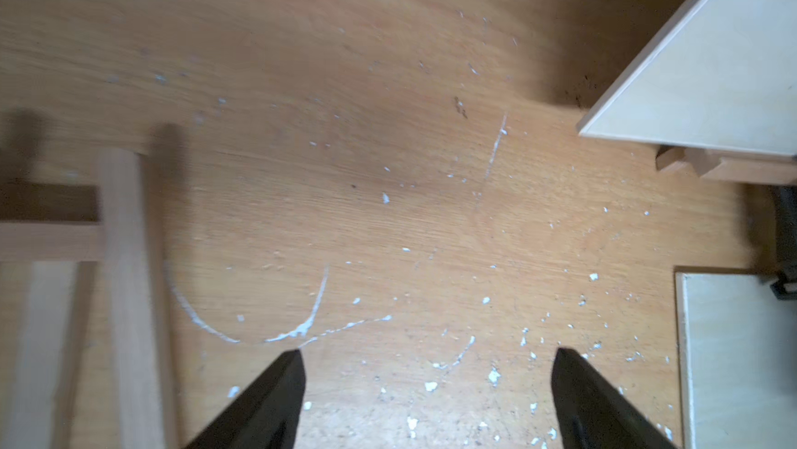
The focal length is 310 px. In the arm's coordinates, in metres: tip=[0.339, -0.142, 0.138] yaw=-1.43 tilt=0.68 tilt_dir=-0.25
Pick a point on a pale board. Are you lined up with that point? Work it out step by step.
Pale board: pixel (763, 349)
Spot straight below the gripper: (368, 296)
Error right in the picture ≈ 0.390 m
Error up in the picture ≈ -0.065 m
Picture right, in the arm's axes = (cos(yaw), sin(yaw)) = (cos(-1.43), sin(-1.43)) = (0.140, -0.990)
Picture up, in the arm's axes = (-sin(yaw), cos(yaw)) = (0.990, 0.140)
Move = error right × picture right + error up × picture up = 0.390 × (0.140, -0.990) + (-0.065) × (0.990, 0.140) = (-0.010, -0.395) m
New position = tip + move = (0.339, -0.142) + (-0.010, -0.395) = (0.329, -0.537) m
Length of the move = √((-0.010)² + (-0.395)²) = 0.395 m
Lined up (within 0.02 m)? 0.395 ≥ 0.02, so no
